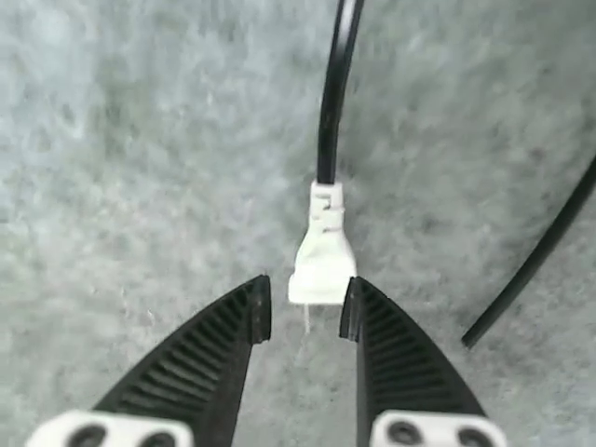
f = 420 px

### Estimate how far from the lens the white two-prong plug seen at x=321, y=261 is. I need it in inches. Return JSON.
{"estimate_in": 5.4}

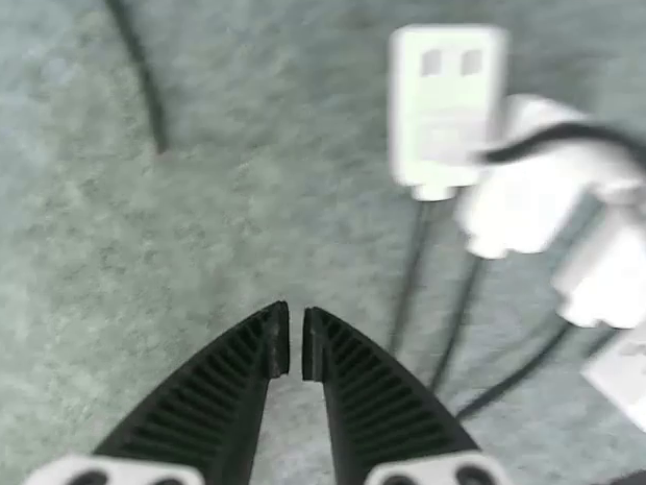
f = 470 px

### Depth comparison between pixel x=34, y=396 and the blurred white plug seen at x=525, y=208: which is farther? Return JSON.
{"estimate": "pixel x=34, y=396"}

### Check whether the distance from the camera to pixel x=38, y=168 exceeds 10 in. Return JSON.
{"estimate": false}

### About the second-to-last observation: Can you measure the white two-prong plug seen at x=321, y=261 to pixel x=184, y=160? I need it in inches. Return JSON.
{"estimate_in": 2.1}

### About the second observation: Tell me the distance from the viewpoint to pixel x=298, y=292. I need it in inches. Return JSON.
{"estimate_in": 7.6}

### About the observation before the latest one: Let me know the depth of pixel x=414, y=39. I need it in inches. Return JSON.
{"estimate_in": 4.5}

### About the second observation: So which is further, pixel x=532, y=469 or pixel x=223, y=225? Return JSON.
{"estimate": "pixel x=532, y=469"}

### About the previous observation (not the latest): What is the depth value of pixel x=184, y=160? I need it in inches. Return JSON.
{"estimate_in": 5.1}

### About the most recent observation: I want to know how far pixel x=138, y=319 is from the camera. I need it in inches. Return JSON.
{"estimate_in": 7.7}

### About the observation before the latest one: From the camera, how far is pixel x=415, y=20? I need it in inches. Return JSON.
{"estimate_in": 4.4}

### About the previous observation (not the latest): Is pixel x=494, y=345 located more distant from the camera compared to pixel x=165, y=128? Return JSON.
{"estimate": true}

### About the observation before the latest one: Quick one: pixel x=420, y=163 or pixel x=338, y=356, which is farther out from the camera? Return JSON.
{"estimate": "pixel x=338, y=356"}

